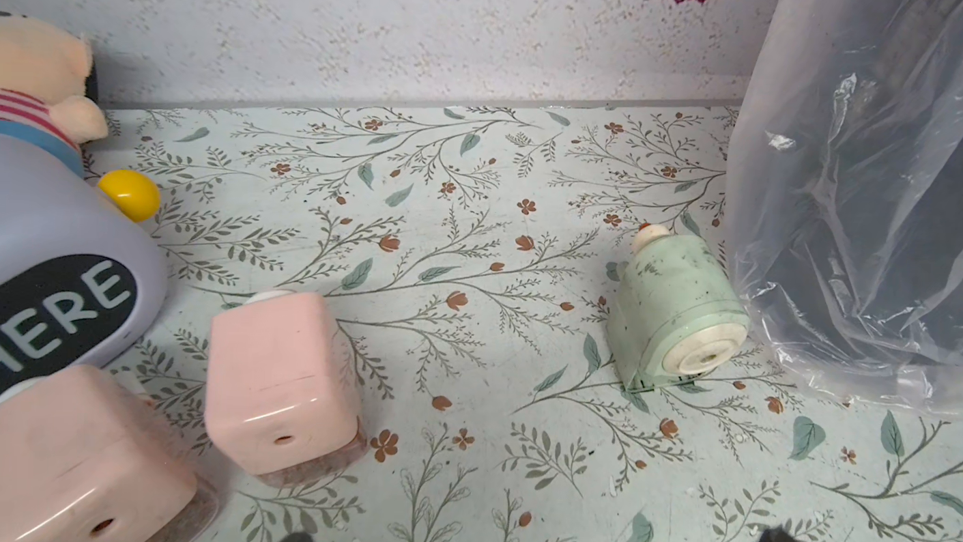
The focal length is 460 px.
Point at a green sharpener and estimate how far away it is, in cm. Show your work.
Position in the image: (677, 322)
Edge pixels: (634, 253), (698, 375)
Apparent span = √((698 - 634)² + (375 - 253)²) = 138 px
Actual span ≈ 7.4 cm
Depth = focal length × actual span / apparent span = 460 × 7.4 / 138 = 24.7 cm
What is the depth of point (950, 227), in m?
0.21
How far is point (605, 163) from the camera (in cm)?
42.7
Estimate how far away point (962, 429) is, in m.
0.30
